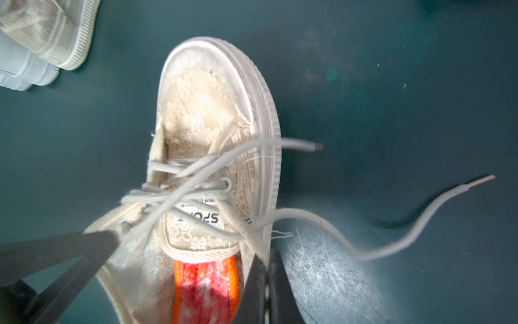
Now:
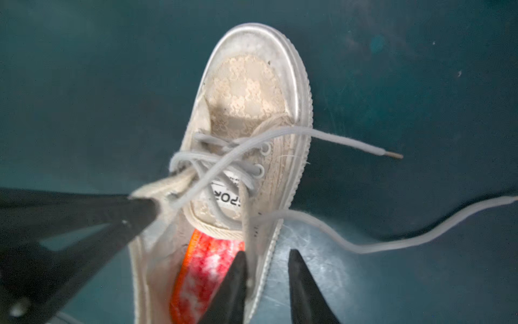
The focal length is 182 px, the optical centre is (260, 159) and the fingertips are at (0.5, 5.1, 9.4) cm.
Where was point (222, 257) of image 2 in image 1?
[212, 280]
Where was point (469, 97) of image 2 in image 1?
[417, 104]
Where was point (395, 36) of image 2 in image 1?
[345, 65]
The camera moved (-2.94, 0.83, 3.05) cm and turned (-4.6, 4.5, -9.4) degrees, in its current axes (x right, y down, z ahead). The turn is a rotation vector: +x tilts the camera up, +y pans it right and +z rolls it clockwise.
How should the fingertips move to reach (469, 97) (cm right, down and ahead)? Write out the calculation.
Match in image 1: (417, 104)
Lens distortion: small
Corrected for the turn = (417, 104) rotated by (4.6, -4.5, 9.4) degrees = (404, 116)
Shift in x = 404 − 469 = -65 px
Pixels from centre = 404 − 260 = 144 px
Depth = (focal length × move right − pixels from centre × move ahead) ÷ shift = (182 × (-2.94) − 144 × 3.05) ÷ (-65) = (-535.08 − 439.2) ÷ (-65) = -974.28 ÷ (-65) = 15.0 cm
Right of the camera ≈ 17.3 cm
Down from the camera ≈ -4.8 cm
Offset = (right, down, depth) − fingertips = (17.3, -4.8, 15.0) − (0.5, 5.1, 9.4) = (16.8, -9.9, 5.6) cm
Between the fingers? no
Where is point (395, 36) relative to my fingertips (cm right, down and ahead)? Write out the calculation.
Match in image 1: (345, 65)
Lens distortion: small
Corrected for the turn = (345, 65) rotated by (4.6, -4.5, 9.4) degrees = (347, 64)
Shift in x = 347 − 395 = -48 px
Pixels from centre = 347 − 260 = 87 px
Depth = (focal length × move right − pixels from centre × move ahead) ÷ shift = (182 × (-2.94) − 87 × 3.05) ÷ (-48) = (-535.08 − 265.35) ÷ (-48) = -800.43 ÷ (-48) = 16.7 cm
Right of the camera ≈ 12.4 cm
Down from the camera ≈ -10.6 cm
Offset = (right, down, depth) − fingertips = (12.4, -10.6, 16.7) − (0.5, 5.1, 9.4) = (11.9, -15.7, 7.3) cm
Between the fingers? no
